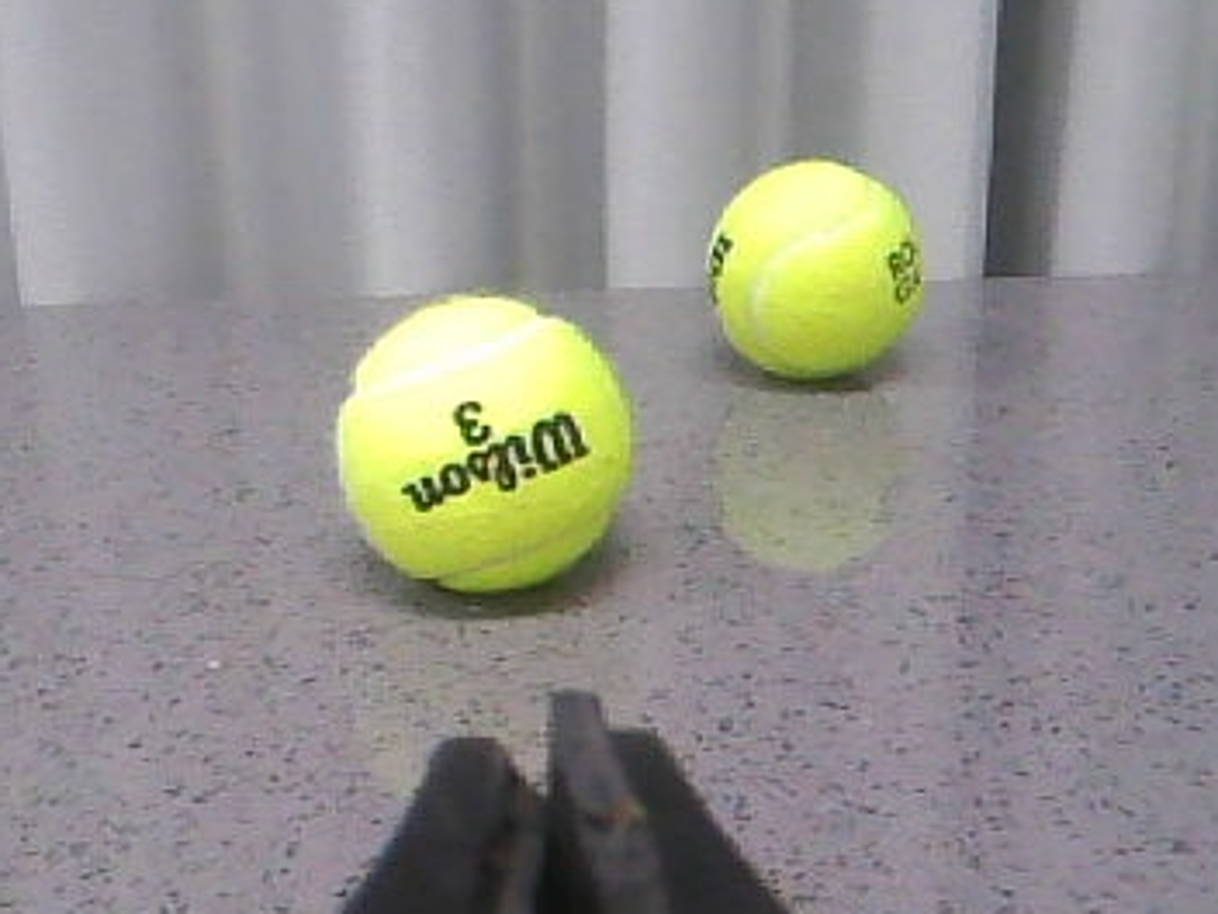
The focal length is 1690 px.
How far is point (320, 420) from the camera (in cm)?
52.2
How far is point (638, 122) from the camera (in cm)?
64.6
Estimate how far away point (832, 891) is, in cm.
28.1
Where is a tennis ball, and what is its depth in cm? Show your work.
Pixel: (486, 431)
Endpoints: (337, 443), (631, 443)
Size in pixels = 631 - 337 = 294 px
Real size ≈ 6.6 cm
Depth = focal length × real size / size in pixels = 1690 × 6.6 / 294 = 37.9 cm
